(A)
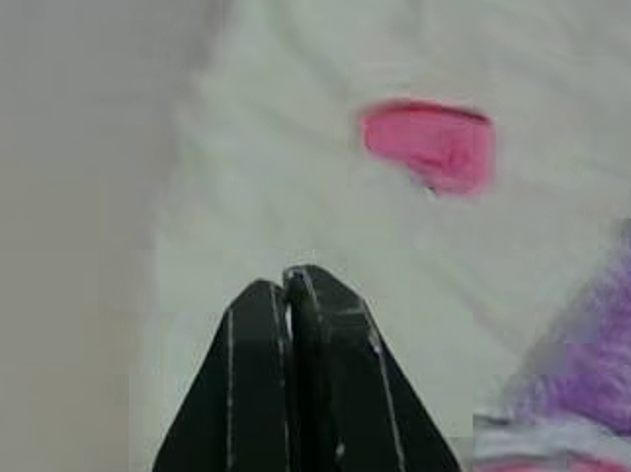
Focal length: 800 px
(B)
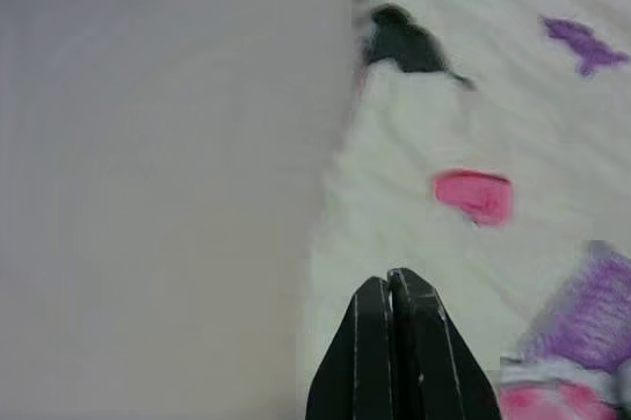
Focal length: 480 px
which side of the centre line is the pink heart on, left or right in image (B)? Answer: right
